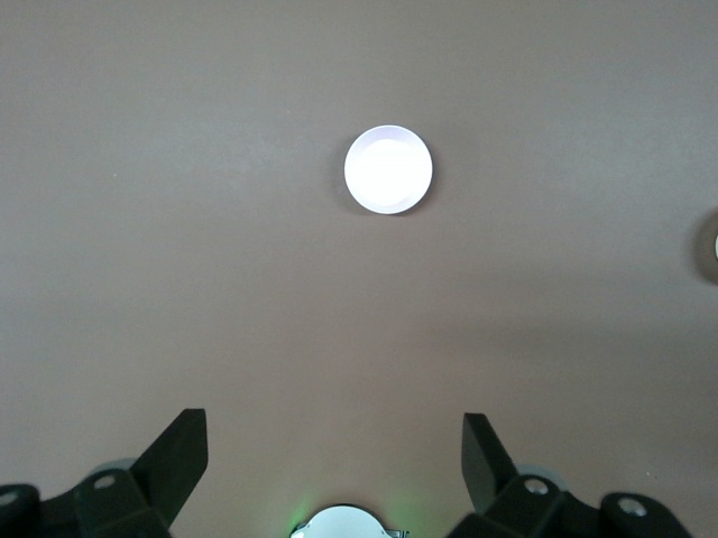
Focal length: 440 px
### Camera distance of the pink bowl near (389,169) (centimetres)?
62.8

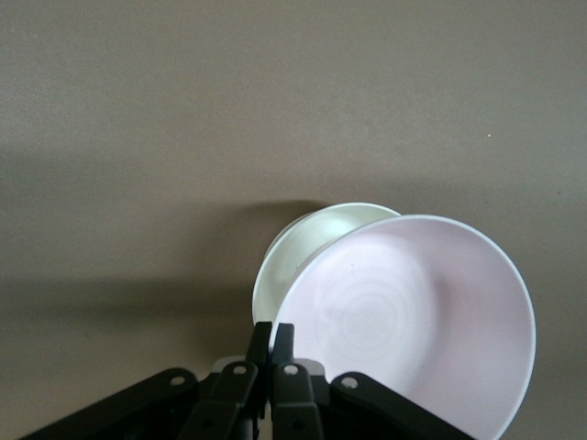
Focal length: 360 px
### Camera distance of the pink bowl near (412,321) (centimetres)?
18.7

